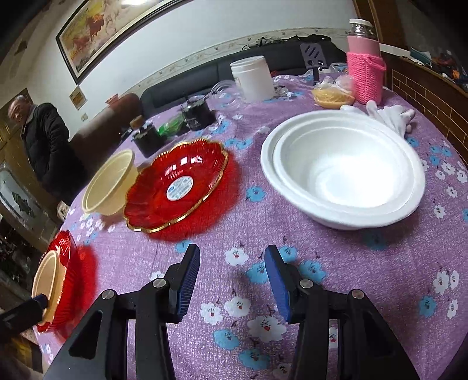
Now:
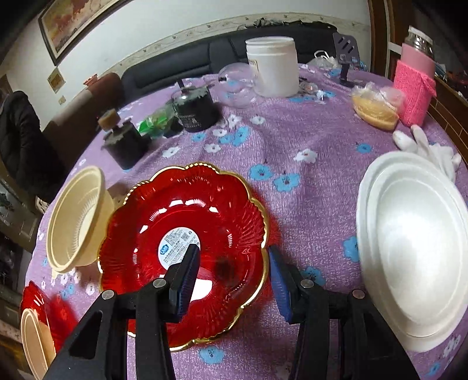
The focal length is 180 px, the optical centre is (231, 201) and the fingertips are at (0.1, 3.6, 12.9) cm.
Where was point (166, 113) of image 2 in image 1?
[178, 119]
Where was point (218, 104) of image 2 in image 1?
[214, 111]
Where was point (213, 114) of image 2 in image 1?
[210, 117]
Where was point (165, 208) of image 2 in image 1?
[174, 168]
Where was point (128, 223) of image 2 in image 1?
[149, 178]
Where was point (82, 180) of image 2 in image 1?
[119, 159]
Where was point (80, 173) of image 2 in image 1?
[117, 155]
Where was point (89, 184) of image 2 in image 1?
[122, 163]
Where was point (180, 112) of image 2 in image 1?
[186, 117]
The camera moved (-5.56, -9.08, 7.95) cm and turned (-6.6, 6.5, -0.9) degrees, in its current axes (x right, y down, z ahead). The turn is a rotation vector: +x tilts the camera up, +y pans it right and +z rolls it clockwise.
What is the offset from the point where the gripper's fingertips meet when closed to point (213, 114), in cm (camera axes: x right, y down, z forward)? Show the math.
In image 1: (210, 117)
Lens distortion: too large to triangulate
Depth by eye ≈ 24.3 cm
Right of the camera ≈ -2.6 cm
Down from the camera ≈ -12.8 cm
From the fingertips = (right, down, depth) − fingertips = (-2.6, -12.8, 24.3) − (0.1, 3.6, 12.9) = (-2.7, -16.4, 11.4) cm
Between the fingers? no
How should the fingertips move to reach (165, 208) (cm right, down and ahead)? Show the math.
In image 1: (174, 168)
Lens distortion: small
Corrected for the turn = (174, 168) rotated by (6.6, -6.5, 0.9) degrees = (149, 143)
Disparity in y = 143 − 208 = -65 px
Pixels from centre = 143 − 201 = -58 px
Depth = (focal length × move down − pixels from centre × move ahead) / disparity = (180 × (-9.08) − (-58) × 7.95) / (-65) = (-1634.4 − (-461.1)) / (-65) = -1173.3 / (-65) = 18.1 cm
Right of the camera ≈ -6.9 cm
Down from the camera ≈ 0.8 cm
From the fingertips = (right, down, depth) − fingertips = (-6.9, 0.8, 18.1) − (0.1, 3.6, 12.9) = (-7.0, -2.8, 5.2) cm
Between the fingers? no
